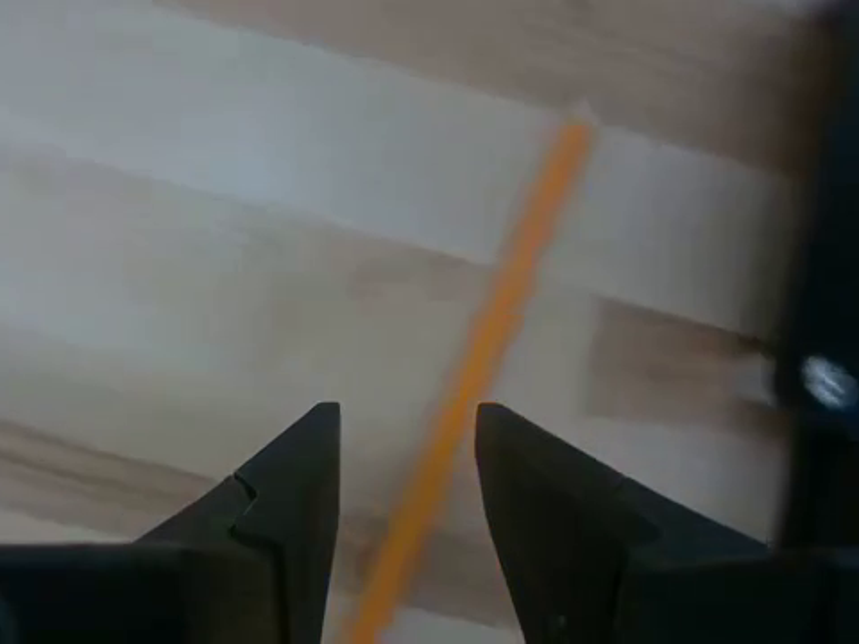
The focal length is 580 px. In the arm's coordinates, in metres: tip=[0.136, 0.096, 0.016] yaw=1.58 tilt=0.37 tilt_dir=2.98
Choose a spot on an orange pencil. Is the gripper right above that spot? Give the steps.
Orange pencil: pixel (484, 340)
Where the gripper would land: (387, 400)
Offset right in the picture ≈ 0.024 m
Offset up in the picture ≈ 0.015 m
Picture right, in the arm's axes = (cos(yaw), sin(yaw)) = (cos(1.58), sin(1.58)) = (-0.009, 1.000)
Picture up, in the arm's axes = (-sin(yaw), cos(yaw)) = (-1.000, -0.009)
Move = offset right × picture right + offset up × picture up = 0.024 × (-0.009, 1.000) + 0.015 × (-1.000, -0.009) = (-0.015, 0.024) m
New position = tip + move = (0.136, 0.096) + (-0.015, 0.024) = (0.121, 0.120) m
Length of the move = √((-0.015)² + 0.024²) = 0.028 m
Lined up (within 0.02 m)? 0.028 ≥ 0.02, so no
